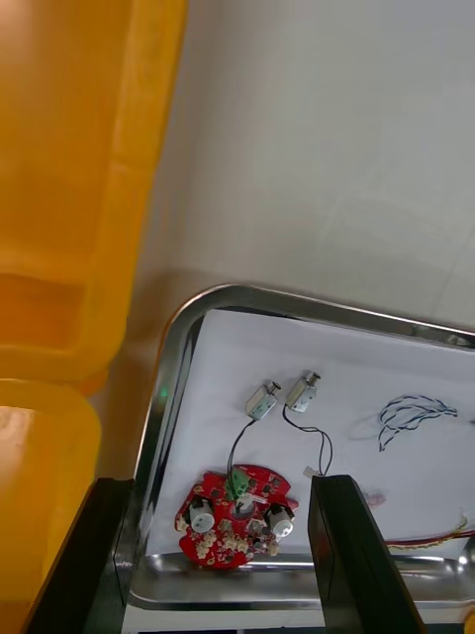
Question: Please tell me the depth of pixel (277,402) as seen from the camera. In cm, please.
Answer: 26.2 cm.

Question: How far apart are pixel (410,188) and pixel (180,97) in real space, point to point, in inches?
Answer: 5.5 in.

